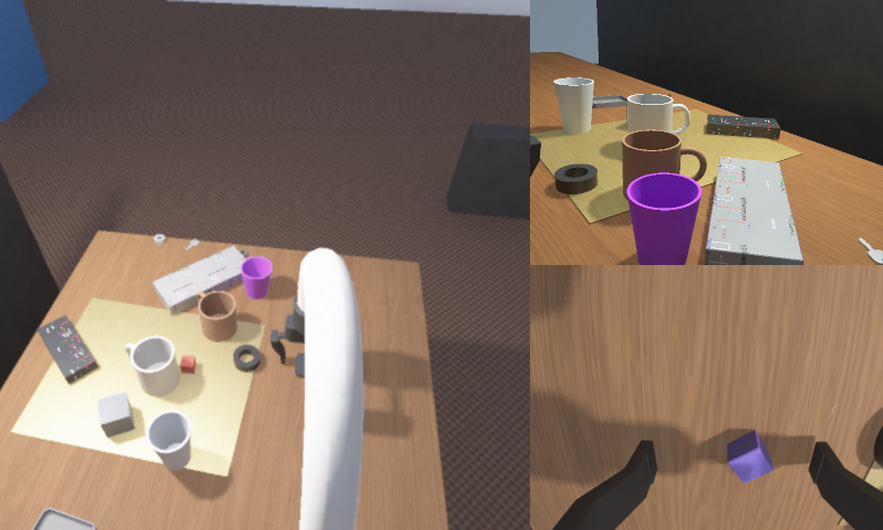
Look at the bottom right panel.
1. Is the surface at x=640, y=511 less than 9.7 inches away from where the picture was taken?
Yes.
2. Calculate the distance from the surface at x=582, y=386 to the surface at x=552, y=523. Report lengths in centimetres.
19.9 centimetres.
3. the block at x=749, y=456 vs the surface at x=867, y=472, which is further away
The surface at x=867, y=472.
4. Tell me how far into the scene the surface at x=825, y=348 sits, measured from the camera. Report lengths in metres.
0.125 metres.
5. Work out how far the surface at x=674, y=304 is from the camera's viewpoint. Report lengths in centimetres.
12.2 centimetres.
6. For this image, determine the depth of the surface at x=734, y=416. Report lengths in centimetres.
14.6 centimetres.
